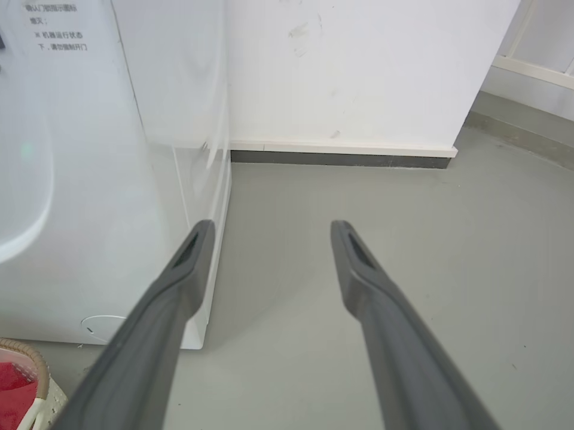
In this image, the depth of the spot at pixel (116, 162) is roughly 22.3 cm.
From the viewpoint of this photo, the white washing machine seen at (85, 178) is 23.2 cm away.
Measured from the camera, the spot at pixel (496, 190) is 90.0 cm away.
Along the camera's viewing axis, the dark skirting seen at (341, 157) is 92.9 cm out.
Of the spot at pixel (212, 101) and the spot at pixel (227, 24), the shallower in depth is the spot at pixel (212, 101).
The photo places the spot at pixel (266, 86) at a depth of 77.4 cm.
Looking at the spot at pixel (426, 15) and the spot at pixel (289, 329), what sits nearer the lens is the spot at pixel (289, 329).
